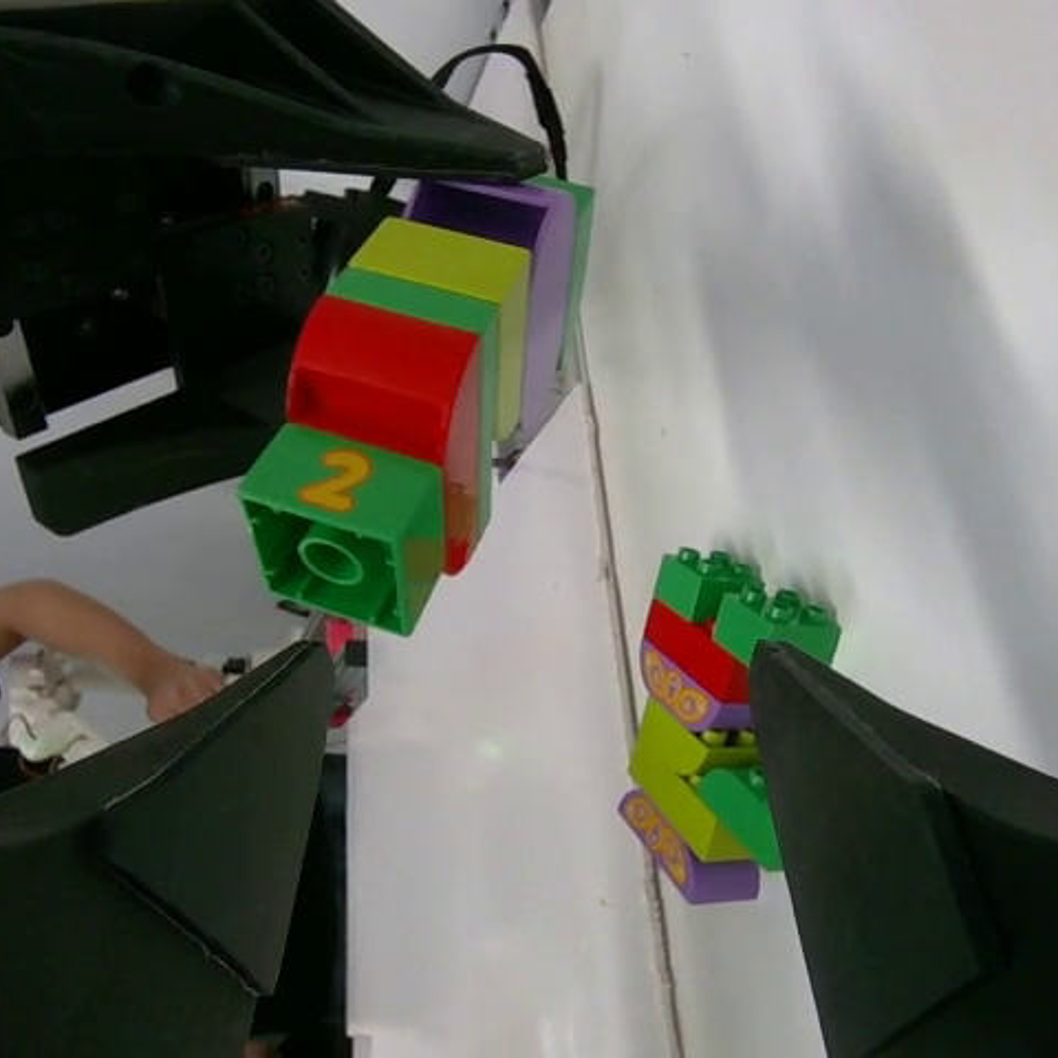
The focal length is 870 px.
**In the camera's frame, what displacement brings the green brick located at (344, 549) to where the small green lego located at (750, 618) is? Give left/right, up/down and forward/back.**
right: 10.8cm; down: 2.6cm; forward: 15.6cm

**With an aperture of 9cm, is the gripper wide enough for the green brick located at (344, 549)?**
yes

